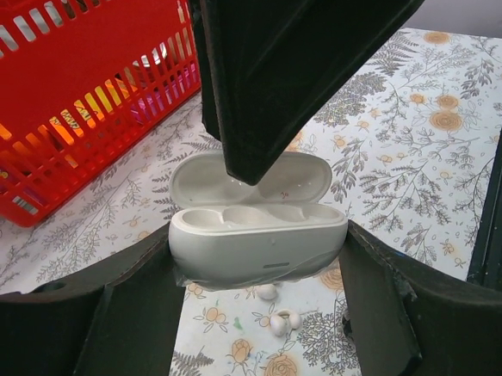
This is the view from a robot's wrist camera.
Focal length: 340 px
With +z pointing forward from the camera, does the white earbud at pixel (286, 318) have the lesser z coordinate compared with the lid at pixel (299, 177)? no
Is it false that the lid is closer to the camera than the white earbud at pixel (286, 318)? no
